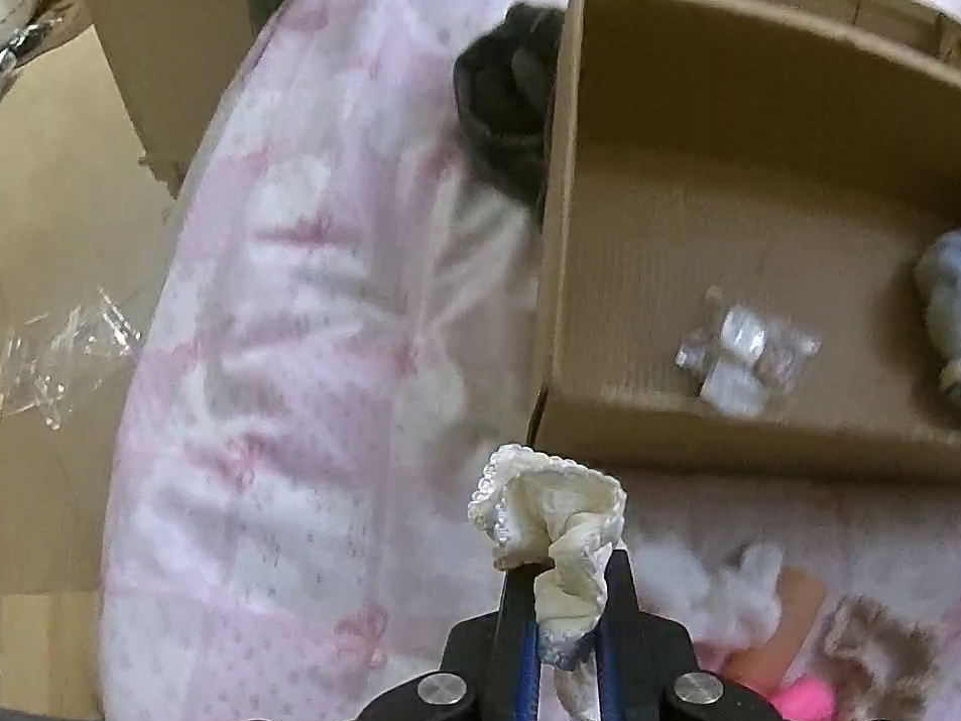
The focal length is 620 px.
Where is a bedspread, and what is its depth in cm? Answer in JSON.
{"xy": [334, 370], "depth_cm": 25.3}
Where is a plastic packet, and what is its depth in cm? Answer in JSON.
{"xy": [749, 357], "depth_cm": 27.2}
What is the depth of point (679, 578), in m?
0.21
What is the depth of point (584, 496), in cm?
11.9
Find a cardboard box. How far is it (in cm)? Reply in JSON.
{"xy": [765, 129], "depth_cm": 29.3}
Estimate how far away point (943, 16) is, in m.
0.34
